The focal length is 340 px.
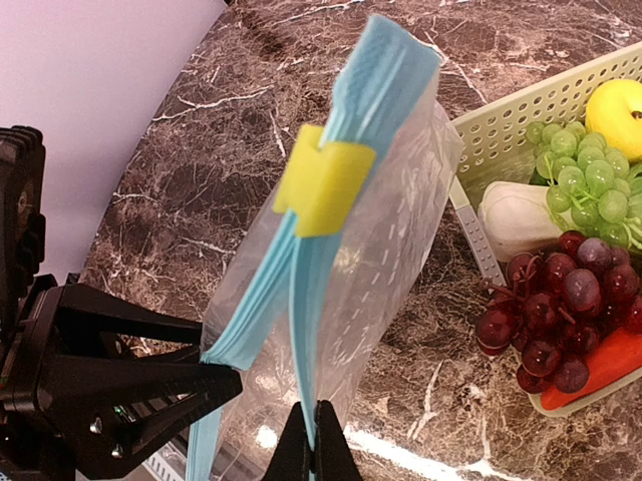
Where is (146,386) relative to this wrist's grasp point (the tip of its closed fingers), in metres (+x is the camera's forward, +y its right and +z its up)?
(0.012, -0.059, 0.000)

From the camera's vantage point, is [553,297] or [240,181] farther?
[240,181]

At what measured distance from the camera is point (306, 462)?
64mm

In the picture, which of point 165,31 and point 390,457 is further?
point 165,31

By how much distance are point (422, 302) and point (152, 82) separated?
2.161 feet

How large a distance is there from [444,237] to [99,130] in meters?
0.623

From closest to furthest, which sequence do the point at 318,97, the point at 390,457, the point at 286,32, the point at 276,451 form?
1. the point at 276,451
2. the point at 390,457
3. the point at 318,97
4. the point at 286,32

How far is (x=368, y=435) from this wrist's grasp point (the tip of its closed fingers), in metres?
0.211

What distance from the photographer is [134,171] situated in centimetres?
55.7

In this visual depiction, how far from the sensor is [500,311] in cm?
15.3

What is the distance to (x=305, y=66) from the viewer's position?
43.4 centimetres

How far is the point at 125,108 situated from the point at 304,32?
15.04 inches

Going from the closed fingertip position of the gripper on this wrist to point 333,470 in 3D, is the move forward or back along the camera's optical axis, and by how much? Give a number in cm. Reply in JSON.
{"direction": "back", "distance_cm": 3.4}

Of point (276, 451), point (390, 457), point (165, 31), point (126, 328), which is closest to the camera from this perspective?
point (276, 451)

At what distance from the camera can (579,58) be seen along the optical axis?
262 mm

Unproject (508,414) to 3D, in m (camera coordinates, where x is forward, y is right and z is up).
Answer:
(0.218, 0.155, -0.137)

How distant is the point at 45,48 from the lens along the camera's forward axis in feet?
1.339

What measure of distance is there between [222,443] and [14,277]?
318 mm

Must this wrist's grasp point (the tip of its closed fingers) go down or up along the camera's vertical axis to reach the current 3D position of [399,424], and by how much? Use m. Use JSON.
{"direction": "down", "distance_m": 0.102}

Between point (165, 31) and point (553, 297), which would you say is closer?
point (553, 297)

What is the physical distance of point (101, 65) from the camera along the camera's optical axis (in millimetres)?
509

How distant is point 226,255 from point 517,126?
329 millimetres

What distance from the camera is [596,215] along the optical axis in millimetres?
154

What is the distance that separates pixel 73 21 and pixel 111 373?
25.98 inches

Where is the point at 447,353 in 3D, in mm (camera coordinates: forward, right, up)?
(257, 111, -92)

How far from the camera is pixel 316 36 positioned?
448 millimetres

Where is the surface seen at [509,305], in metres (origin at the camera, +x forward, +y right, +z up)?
(0.156, 0.102, -0.033)
